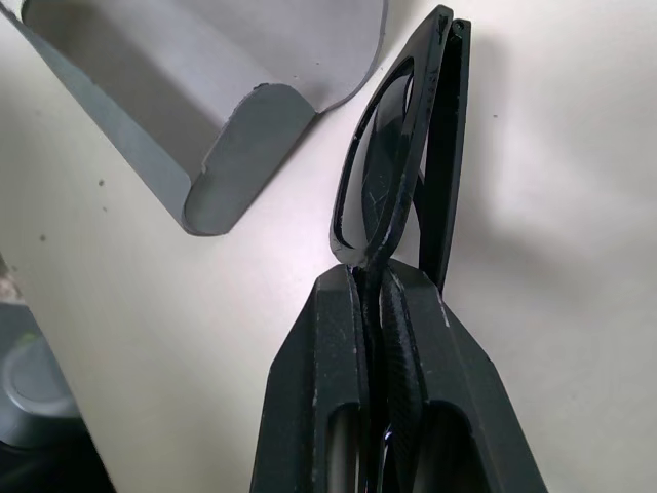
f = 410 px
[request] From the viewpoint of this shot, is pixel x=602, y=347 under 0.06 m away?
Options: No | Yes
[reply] No
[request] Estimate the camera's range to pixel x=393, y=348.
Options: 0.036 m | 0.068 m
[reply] 0.068 m
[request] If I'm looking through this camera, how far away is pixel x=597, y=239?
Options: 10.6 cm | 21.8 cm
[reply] 10.6 cm
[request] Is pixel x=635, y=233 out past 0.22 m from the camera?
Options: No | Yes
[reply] No
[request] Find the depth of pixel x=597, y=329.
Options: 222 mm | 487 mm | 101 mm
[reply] 101 mm
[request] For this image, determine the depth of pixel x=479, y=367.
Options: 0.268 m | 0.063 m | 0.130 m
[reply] 0.063 m
